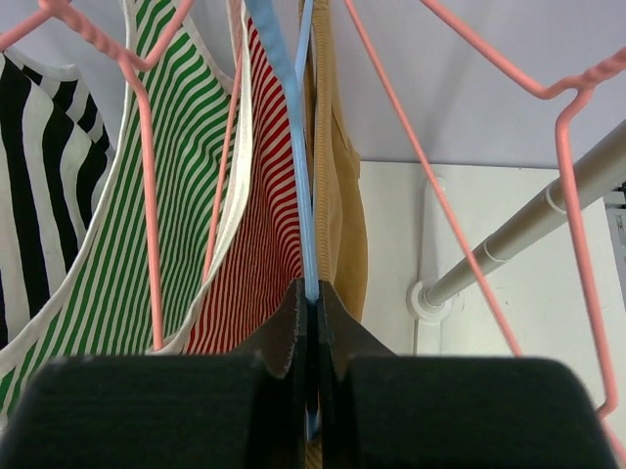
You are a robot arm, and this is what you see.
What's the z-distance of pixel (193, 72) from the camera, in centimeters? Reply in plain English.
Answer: From the lens, pixel (193, 72) is about 29.1 centimeters away.
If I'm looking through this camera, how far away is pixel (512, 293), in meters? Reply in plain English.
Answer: From the viewpoint of this photo, pixel (512, 293) is 0.529 meters away.
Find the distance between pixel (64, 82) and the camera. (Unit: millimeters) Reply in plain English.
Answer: Pixel (64, 82) has a depth from the camera of 365 millimeters.
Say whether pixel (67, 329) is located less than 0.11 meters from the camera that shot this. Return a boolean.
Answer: false
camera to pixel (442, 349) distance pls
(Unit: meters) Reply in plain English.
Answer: From the viewpoint of this photo, pixel (442, 349) is 0.507 meters away.
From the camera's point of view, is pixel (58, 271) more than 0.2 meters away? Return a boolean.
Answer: true
